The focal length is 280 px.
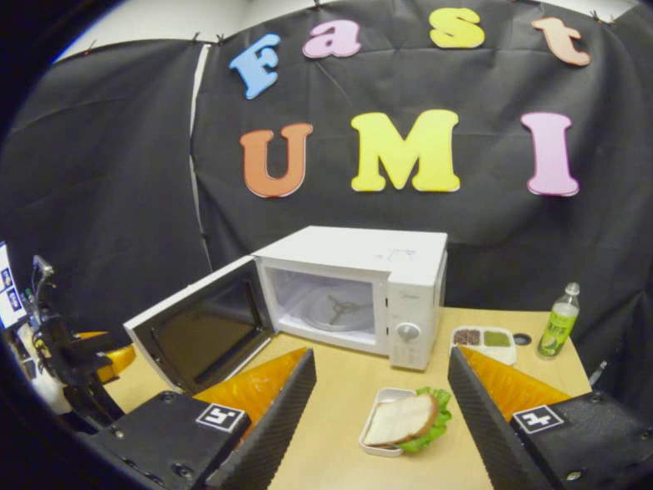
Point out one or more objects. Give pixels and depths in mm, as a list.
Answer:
- green bottle (558,331): 362 mm
- sandwich tray (381,451): 261 mm
- microwave (356,292): 674 mm

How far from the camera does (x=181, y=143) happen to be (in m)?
0.987

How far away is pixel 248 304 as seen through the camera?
0.609 metres

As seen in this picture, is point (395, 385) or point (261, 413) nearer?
point (261, 413)

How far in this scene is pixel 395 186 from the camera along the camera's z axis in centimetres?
83.9

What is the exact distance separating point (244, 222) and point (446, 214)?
2.710ft

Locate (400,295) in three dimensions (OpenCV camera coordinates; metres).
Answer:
(0.124, 0.098, 0.433)

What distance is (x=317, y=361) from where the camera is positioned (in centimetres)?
56.8

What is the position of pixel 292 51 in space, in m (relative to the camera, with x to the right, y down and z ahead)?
(-0.197, -0.913, 0.842)

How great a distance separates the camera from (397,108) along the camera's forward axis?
772 mm

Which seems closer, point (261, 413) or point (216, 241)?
point (261, 413)

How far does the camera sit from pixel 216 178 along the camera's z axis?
117.4 cm

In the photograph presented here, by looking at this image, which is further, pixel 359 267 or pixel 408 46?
pixel 408 46

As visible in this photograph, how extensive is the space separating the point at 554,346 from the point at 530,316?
0.230m

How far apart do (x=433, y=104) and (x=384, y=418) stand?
95.4 cm

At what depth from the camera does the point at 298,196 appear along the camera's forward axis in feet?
3.267

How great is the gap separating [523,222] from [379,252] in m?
0.490

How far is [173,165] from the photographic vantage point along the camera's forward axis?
0.953m
